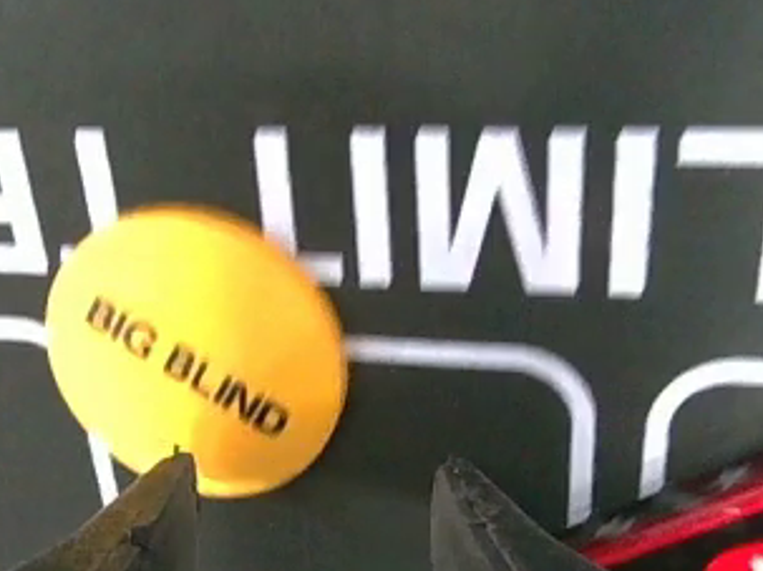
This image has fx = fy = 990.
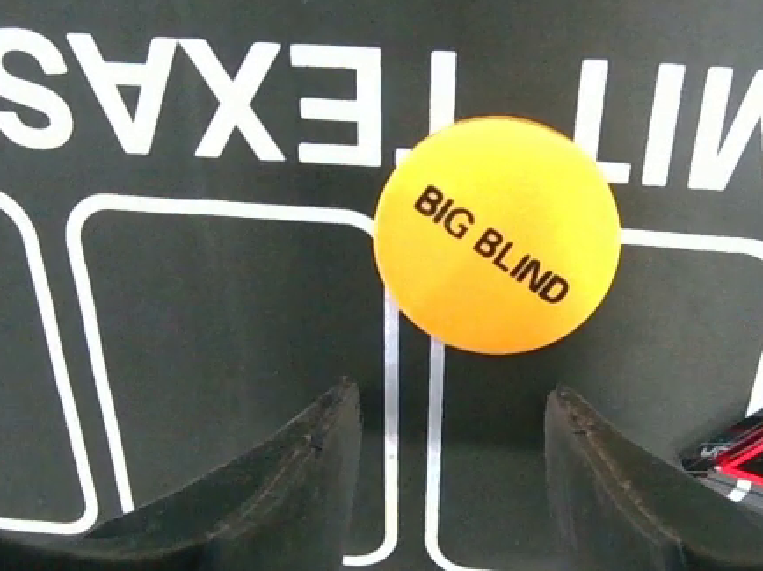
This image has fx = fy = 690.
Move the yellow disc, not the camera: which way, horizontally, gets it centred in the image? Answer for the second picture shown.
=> left
